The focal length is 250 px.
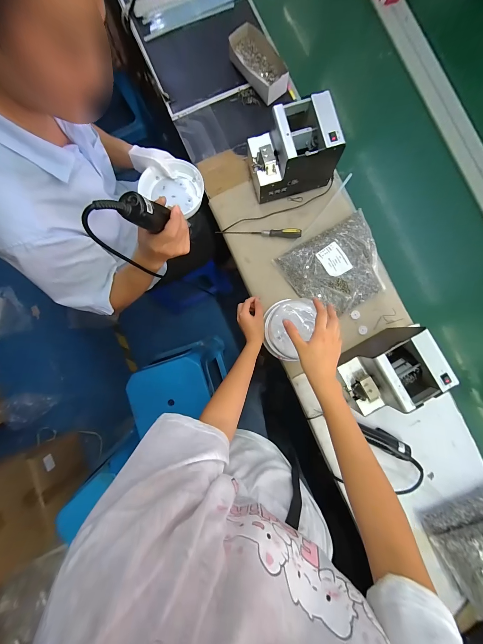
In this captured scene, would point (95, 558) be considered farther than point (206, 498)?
No

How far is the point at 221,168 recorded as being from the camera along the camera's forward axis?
0.648 m

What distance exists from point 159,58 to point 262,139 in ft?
1.343

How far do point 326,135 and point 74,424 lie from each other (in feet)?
5.923

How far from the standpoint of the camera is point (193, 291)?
3.755 feet

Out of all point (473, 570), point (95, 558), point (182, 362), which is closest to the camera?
point (95, 558)

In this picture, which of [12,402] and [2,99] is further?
[12,402]

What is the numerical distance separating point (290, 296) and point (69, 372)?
1439 mm

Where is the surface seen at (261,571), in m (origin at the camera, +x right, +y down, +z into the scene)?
(0.018, 0.225, 0.221)

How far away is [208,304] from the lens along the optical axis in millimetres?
1456

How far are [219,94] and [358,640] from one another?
3.257ft

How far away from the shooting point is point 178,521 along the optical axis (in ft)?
0.706

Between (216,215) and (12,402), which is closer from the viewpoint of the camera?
(216,215)

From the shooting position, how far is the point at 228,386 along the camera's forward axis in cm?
48.2

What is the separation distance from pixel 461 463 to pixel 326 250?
2.003ft

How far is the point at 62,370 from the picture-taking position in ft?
4.666

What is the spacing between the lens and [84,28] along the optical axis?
0.284 metres

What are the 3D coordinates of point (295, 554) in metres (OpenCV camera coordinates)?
(0.061, 0.263, 0.278)

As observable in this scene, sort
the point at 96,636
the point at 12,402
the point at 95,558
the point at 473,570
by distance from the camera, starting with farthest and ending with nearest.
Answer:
the point at 12,402
the point at 473,570
the point at 95,558
the point at 96,636

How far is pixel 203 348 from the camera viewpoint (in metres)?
1.111

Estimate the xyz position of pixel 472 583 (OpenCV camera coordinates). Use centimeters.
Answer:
(50.2, 56.6, 53.2)

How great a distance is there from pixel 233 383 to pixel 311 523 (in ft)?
0.955

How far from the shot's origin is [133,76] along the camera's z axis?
1.086 m
